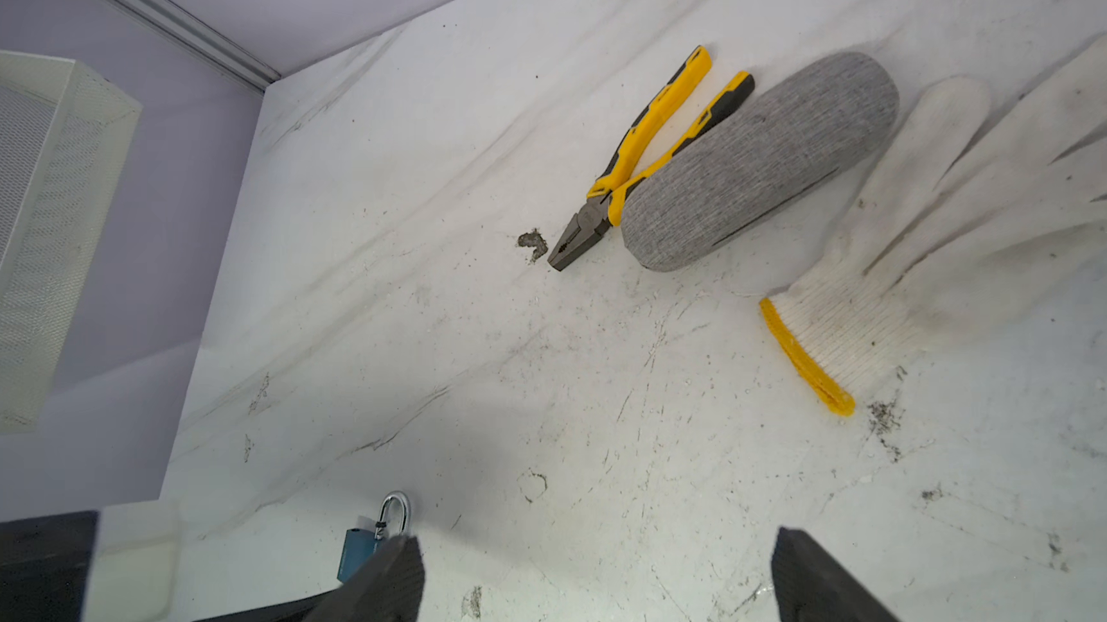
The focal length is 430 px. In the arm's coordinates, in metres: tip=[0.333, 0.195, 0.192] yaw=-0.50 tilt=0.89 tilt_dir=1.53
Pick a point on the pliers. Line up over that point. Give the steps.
Pliers: at (640, 148)
Where the gripper would land: (738, 489)
Error right in the image ≈ -0.043 m
Error up in the image ≈ 0.214 m
Image right, in the arm's axes = (cos(yaw), sin(yaw)) = (cos(-0.50), sin(-0.50)) = (0.878, -0.479)
Image up, in the arm's axes = (-sin(yaw), cos(yaw)) = (0.479, 0.878)
Move = error right · image right + error up · image up = -0.043 · (0.878, -0.479) + 0.214 · (0.479, 0.878) = (0.065, 0.208) m
Target = tip + move = (0.333, 0.195) + (0.065, 0.208) = (0.398, 0.403) m
Distance to move = √(0.065² + 0.208²) = 0.218 m
Already lined up (within 0.02 m)? 0.218 ≥ 0.02, so no
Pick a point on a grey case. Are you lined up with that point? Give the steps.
Grey case: at (764, 161)
Where the gripper would land: (738, 489)
Error right in the image ≈ 0.038 m
Error up in the image ≈ 0.161 m
Image right, in the arm's axes = (cos(yaw), sin(yaw)) = (cos(-0.50), sin(-0.50)) = (0.878, -0.479)
Image up, in the arm's axes = (-sin(yaw), cos(yaw)) = (0.479, 0.878)
Move = error right · image right + error up · image up = 0.038 · (0.878, -0.479) + 0.161 · (0.479, 0.878) = (0.110, 0.123) m
Target = tip + move = (0.333, 0.195) + (0.110, 0.123) = (0.443, 0.318) m
Distance to move = √(0.110² + 0.123²) = 0.165 m
Lined up (within 0.02 m)? 0.165 ≥ 0.02, so no
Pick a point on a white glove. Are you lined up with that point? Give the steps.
White glove: at (983, 201)
Where the gripper would land: (738, 489)
Error right in the image ≈ 0.131 m
Error up in the image ≈ 0.126 m
Image right, in the arm's axes = (cos(yaw), sin(yaw)) = (cos(-0.50), sin(-0.50)) = (0.878, -0.479)
Image up, in the arm's axes = (-sin(yaw), cos(yaw)) = (0.479, 0.878)
Move = error right · image right + error up · image up = 0.131 · (0.878, -0.479) + 0.126 · (0.479, 0.878) = (0.175, 0.048) m
Target = tip + move = (0.333, 0.195) + (0.175, 0.048) = (0.508, 0.243) m
Distance to move = √(0.175² + 0.048²) = 0.181 m
Lined up (within 0.02 m)? 0.181 ≥ 0.02, so no
